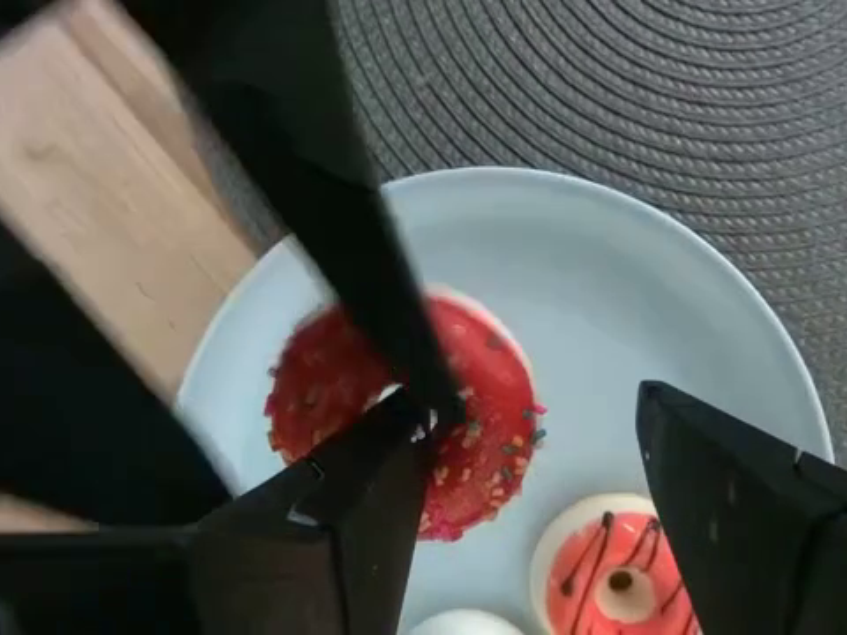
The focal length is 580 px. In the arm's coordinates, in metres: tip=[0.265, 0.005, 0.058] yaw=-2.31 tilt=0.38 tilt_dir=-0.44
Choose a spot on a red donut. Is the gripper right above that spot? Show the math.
Red donut: at (493, 397)
Spot straight below the gripper: (545, 416)
Offset right in the image ≈ -0.010 m
Offset up in the image ≈ 0.005 m
Image right, in the arm's axes = (cos(yaw), sin(yaw)) = (cos(-2.31), sin(-2.31)) = (-0.674, -0.739)
Image up, in the arm's axes = (-sin(yaw), cos(yaw)) = (0.739, -0.674)
Move = offset right × image right + offset up × image up = -0.010 × (-0.674, -0.739) + 0.005 × (0.739, -0.674) = (0.010, 0.004) m
New position = tip + move = (0.265, 0.005) + (0.010, 0.004) = (0.275, 0.009) m
Distance to move = √(0.010² + 0.004²) = 0.011 m
Lined up (within 0.02 m)? 0.011 < 0.02, so yes
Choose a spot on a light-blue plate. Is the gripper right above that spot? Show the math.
Light-blue plate: at (637, 281)
Spot straight below the gripper: (545, 416)
Offset right in the image ≈ 0.025 m
Offset up in the image ≈ 0.030 m
Image right, in the arm's axes = (cos(yaw), sin(yaw)) = (cos(-2.31), sin(-2.31)) = (-0.674, -0.739)
Image up, in the arm's axes = (-sin(yaw), cos(yaw)) = (0.739, -0.674)
Move = offset right × image right + offset up × image up = 0.025 × (-0.674, -0.739) + 0.030 × (0.739, -0.674) = (0.005, -0.039) m
New position = tip + move = (0.265, 0.005) + (0.005, -0.039) = (0.270, -0.034) m
Distance to move = √(0.005² + (-0.039)²) = 0.039 m
Lined up (within 0.02 m)? 0.039 ≥ 0.02, so no
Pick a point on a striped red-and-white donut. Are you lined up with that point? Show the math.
Striped red-and-white donut: at (616, 565)
Spot straight below the gripper: (545, 416)
Offset right in the image ≈ 0.018 m
Offset up in the image ≈ -0.048 m
Image right, in the arm's axes = (cos(yaw), sin(yaw)) = (cos(-2.31), sin(-2.31)) = (-0.674, -0.739)
Image up, in the arm's axes = (-sin(yaw), cos(yaw)) = (0.739, -0.674)
Move = offset right × image right + offset up × image up = 0.018 × (-0.674, -0.739) + (-0.048) × (0.739, -0.674) = (-0.048, 0.019) m
New position = tip + move = (0.265, 0.005) + (-0.048, 0.019) = (0.217, 0.024) m
Distance to move = √((-0.048)² + 0.019²) = 0.052 m
Lined up (within 0.02 m)? 0.052 ≥ 0.02, so no
